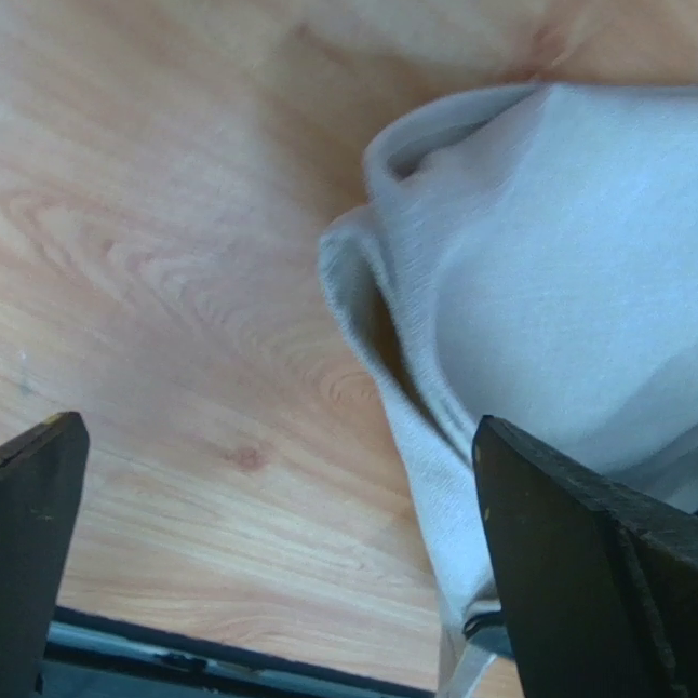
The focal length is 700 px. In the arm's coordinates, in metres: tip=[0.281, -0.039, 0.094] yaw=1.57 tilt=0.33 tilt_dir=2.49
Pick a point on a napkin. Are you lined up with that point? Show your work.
Napkin: pixel (654, 255)
Going straight down, the gripper lands at: (227, 248)
Gap right in the picture ≈ 0.151 m
Gap up in the picture ≈ -0.014 m
Picture right, in the arm's axes = (cos(yaw), sin(yaw)) = (cos(1.57), sin(1.57)) = (0.001, 1.000)
Picture up, in the arm's axes = (-sin(yaw), cos(yaw)) = (-1.000, 0.001)
Move = gap right × picture right + gap up × picture up = 0.151 × (0.001, 1.000) + (-0.014) × (-1.000, 0.001) = (0.014, 0.151) m
New position = tip + move = (0.281, -0.039) + (0.014, 0.151) = (0.295, 0.112) m
Distance to move = √(0.014² + 0.151²) = 0.152 m
Lined up (within 0.02 m)? 0.152 ≥ 0.02, so no
